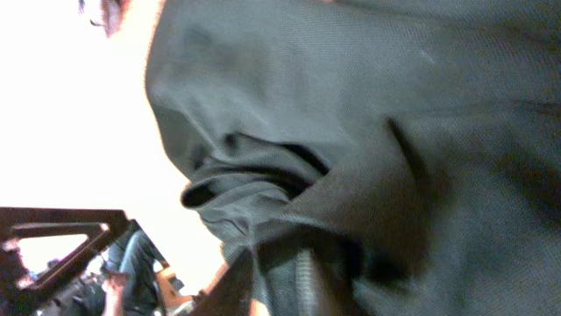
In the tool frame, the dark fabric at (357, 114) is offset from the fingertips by 3.3 cm right, 3.7 cm up and 4.5 cm forward.
